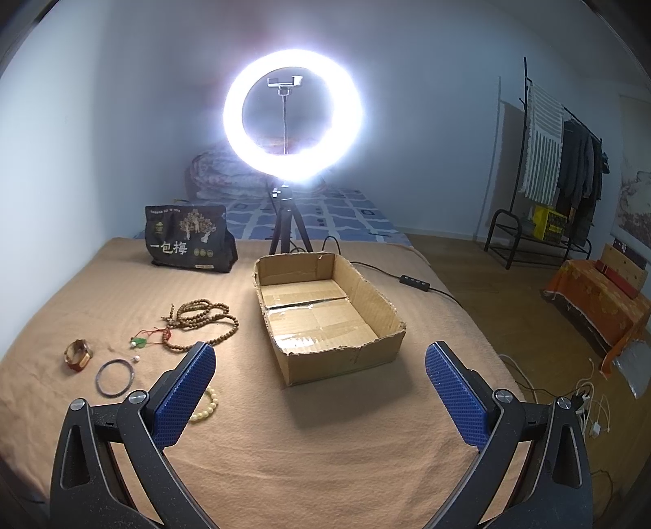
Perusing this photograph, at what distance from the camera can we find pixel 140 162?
28.08 inches

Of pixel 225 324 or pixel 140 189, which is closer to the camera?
pixel 225 324

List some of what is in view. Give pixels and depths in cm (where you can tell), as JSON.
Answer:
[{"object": "watch", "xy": [78, 354]}, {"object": "clothes rack", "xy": [562, 163]}, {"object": "empty cardboard box", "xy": [326, 313], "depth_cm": 42.6}]

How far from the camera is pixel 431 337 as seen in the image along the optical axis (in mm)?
387

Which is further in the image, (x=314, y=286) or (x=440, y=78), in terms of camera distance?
(x=440, y=78)

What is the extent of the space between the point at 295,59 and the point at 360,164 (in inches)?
55.21

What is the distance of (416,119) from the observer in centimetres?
148.7

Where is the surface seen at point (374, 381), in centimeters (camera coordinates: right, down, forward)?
(7.1, 14.9, 30.6)

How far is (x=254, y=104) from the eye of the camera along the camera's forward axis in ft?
1.31

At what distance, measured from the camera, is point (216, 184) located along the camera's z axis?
115.5 centimetres

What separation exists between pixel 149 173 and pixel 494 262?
2159mm

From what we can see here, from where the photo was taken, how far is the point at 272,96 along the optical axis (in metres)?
0.39

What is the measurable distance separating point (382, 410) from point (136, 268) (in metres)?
0.61

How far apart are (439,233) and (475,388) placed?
211.4 cm

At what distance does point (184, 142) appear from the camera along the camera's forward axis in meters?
1.02

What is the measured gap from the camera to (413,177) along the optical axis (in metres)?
1.71

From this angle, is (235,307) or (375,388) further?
(235,307)

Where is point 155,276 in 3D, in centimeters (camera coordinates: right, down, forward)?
(-38.1, 1.5, 48.7)
